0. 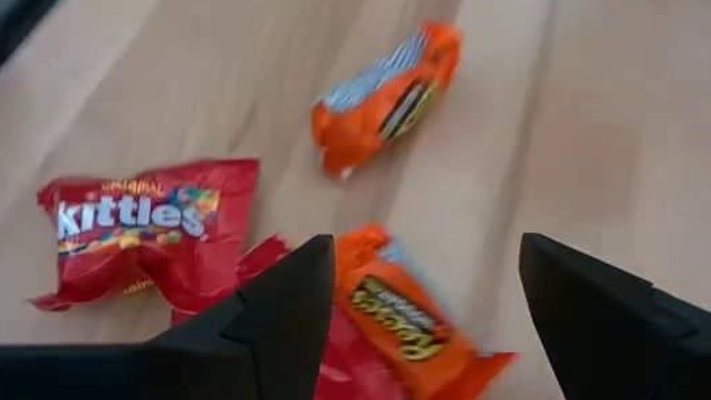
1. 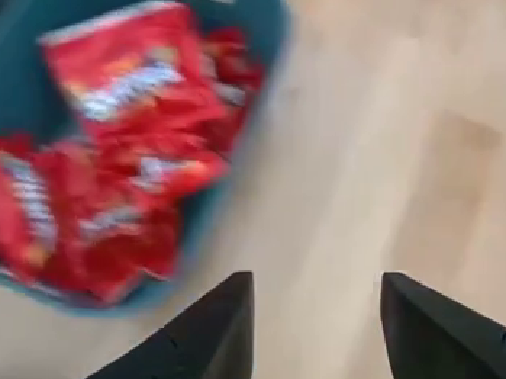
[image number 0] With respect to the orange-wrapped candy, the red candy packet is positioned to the left in the frame.
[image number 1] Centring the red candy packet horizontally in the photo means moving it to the right.
